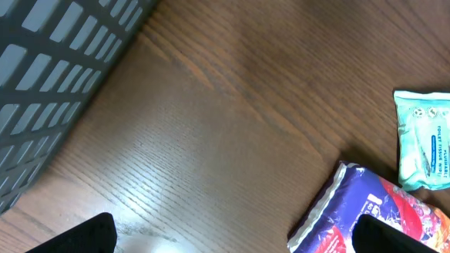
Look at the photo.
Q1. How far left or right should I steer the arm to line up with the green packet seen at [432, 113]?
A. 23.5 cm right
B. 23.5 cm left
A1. A.

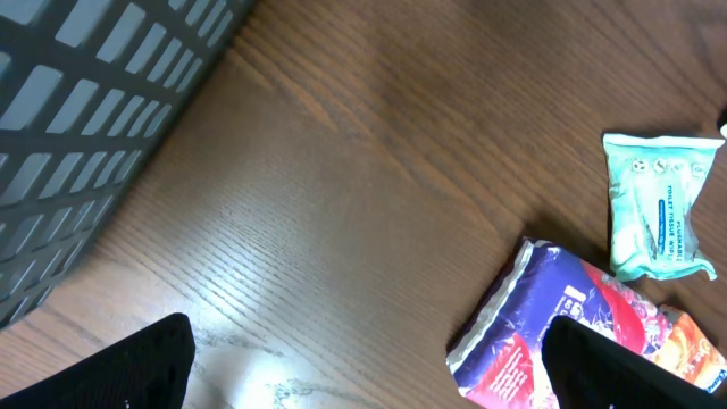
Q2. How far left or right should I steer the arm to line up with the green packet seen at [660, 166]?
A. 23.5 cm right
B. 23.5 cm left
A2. A.

